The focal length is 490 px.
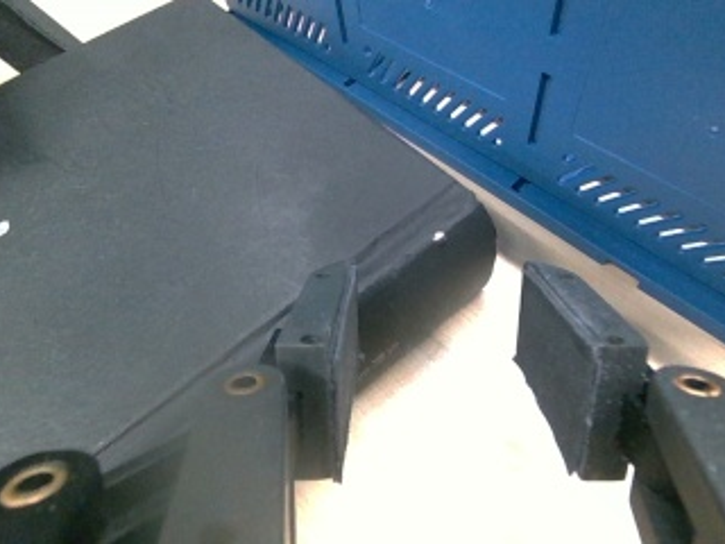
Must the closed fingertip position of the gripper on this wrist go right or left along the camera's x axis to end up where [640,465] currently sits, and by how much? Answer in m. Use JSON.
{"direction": "right", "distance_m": 0.023}

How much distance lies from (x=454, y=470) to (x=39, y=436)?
87 millimetres

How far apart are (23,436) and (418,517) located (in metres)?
0.083

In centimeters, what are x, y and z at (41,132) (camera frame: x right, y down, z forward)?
(-8.7, -3.8, 13.9)

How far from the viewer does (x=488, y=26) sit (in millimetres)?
128

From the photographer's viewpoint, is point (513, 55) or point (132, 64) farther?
point (132, 64)

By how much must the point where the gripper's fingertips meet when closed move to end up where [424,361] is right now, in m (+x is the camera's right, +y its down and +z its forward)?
(0.001, 0.019, 0.026)

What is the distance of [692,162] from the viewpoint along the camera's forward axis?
10.9cm

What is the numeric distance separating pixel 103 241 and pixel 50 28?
0.121m

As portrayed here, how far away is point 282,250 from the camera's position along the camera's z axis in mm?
99

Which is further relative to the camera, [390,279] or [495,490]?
[495,490]

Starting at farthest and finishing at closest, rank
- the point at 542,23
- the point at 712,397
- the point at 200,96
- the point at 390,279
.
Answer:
the point at 200,96, the point at 542,23, the point at 390,279, the point at 712,397

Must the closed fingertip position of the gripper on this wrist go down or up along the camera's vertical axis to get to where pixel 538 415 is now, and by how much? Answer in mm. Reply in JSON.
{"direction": "down", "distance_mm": 31}

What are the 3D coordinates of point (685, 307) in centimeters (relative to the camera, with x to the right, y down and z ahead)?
(9.0, 1.0, 13.0)

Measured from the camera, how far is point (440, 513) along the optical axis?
4.59 inches

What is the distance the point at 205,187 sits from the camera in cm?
11.4

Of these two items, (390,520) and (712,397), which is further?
(390,520)

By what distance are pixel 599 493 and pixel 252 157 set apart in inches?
4.54

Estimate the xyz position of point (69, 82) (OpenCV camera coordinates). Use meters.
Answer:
(-0.090, -0.058, 0.157)

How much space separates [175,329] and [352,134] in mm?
61

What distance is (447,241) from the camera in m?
0.098

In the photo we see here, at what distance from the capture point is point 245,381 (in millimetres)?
63

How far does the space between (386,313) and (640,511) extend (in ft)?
0.171

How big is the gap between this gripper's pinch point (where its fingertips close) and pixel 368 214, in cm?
2.6

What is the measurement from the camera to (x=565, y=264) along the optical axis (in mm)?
147

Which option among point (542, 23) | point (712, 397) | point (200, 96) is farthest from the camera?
point (200, 96)

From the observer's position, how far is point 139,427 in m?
0.084
